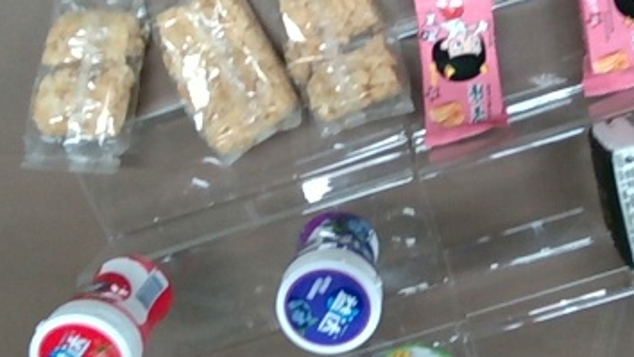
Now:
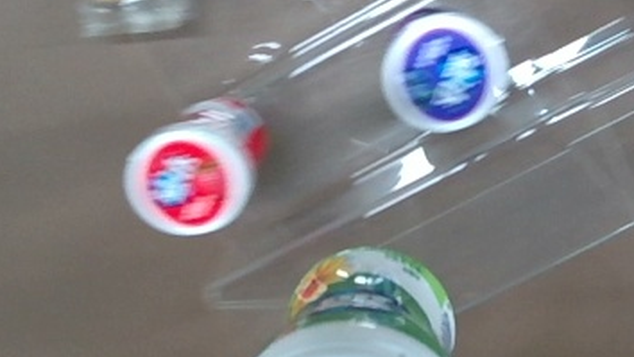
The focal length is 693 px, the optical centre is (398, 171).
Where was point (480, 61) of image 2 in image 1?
[359, 302]
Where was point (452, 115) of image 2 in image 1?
[326, 341]
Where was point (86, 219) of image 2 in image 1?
[2, 313]
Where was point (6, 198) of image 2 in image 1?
out of view
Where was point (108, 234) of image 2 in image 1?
[21, 329]
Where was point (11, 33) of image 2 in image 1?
out of view
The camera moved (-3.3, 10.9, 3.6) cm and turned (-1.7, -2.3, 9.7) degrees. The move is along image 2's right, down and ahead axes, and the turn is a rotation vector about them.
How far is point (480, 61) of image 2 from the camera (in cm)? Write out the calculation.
Match in image 1: (359, 302)
Lens distortion: small
Without the rotation = (359, 302) rotated by (1.7, 2.3, -9.7) degrees = (408, 283)
Shift in y = 283 - 61 = 222 px
Pixels from centre = 283 - 171 = 112 px
Depth = (focal length * move down - pixels from centre * move ahead) / shift = (693 * 10.9 - 112 * 3.6) / 222 = (7553.7 - 403.2) / 222 = 7150.5 / 222 = 32.2 cm
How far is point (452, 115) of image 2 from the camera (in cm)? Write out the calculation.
Match in image 1: (326, 341)
Lens distortion: small
Without the rotation = (326, 341) rotated by (1.7, 2.3, -9.7) degrees = (382, 326)
Shift in y = 326 - 115 = 211 px
Pixels from centre = 326 - 171 = 155 px
Depth = (focal length * move down - pixels from centre * move ahead) / shift = (693 * 10.9 - 155 * 3.6) / 211 = (7553.7 - 558) / 211 = 6995.7 / 211 = 33.2 cm
